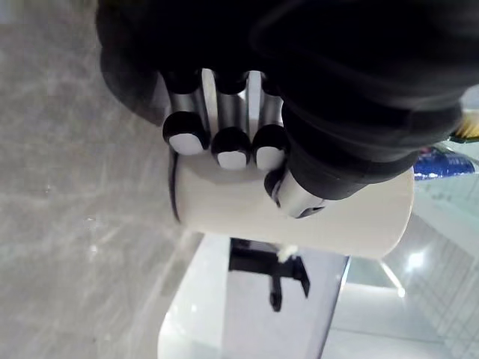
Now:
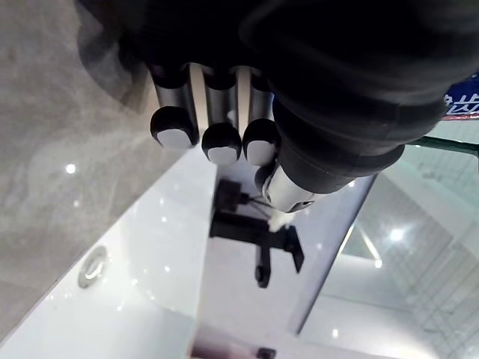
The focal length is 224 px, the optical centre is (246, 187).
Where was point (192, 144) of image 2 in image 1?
on the gripper
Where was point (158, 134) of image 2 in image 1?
on the gripper
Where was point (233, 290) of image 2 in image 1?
[252, 322]
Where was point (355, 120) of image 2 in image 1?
on the gripper
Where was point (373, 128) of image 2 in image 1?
on the gripper
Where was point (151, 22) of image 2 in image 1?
on the gripper
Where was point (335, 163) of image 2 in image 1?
on the gripper
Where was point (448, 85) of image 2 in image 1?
on the gripper
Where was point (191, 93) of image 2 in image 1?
on the gripper
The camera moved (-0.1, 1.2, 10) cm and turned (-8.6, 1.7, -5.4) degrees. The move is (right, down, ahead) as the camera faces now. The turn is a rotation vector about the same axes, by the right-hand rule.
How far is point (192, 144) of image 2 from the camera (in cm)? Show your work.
In image 1: it moves with the camera, so can't triangulate
Estimated depth ≈ 10.0 cm
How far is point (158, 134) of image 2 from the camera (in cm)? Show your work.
In image 1: it moves with the camera, so can't triangulate
Estimated depth ≈ 9.3 cm
